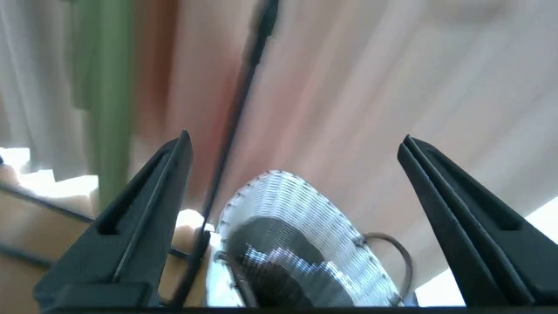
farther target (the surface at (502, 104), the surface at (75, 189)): The surface at (75, 189)
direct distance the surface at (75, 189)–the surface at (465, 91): 111.4 cm
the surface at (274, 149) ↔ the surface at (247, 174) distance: 13.3 cm
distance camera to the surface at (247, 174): 86.9 cm
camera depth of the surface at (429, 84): 64.1 cm
